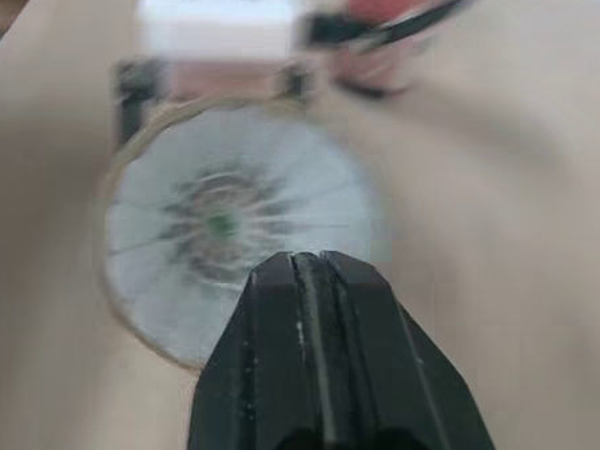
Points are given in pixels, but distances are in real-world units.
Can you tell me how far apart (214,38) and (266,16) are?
0.058 ft

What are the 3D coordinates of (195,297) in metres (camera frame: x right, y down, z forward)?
(-0.027, 0.019, 0.137)

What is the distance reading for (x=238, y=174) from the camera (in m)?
0.147

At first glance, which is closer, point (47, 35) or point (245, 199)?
point (245, 199)

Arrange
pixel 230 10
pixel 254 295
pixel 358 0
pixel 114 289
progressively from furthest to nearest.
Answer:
1. pixel 358 0
2. pixel 230 10
3. pixel 114 289
4. pixel 254 295

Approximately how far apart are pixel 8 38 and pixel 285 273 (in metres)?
0.360

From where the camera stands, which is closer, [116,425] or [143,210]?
[143,210]

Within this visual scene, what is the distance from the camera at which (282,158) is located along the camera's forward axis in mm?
149

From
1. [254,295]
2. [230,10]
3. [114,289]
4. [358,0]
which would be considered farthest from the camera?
[358,0]

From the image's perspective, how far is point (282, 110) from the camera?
0.148 meters

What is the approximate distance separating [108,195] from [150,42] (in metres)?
0.059

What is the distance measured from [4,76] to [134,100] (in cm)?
16.0

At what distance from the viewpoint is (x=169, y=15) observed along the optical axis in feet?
0.518

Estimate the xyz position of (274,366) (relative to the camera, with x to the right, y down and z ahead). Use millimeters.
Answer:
(-3, 17, 63)

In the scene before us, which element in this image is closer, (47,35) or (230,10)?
(230,10)

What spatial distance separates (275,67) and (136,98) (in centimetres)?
7.2

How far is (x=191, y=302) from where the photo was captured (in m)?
0.136

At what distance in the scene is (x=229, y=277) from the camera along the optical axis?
141mm

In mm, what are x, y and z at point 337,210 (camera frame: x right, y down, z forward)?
(10, -4, 149)

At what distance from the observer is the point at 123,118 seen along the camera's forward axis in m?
0.219

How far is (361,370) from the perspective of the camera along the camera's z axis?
63 millimetres

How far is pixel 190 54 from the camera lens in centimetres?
16.8

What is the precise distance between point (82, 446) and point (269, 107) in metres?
0.140
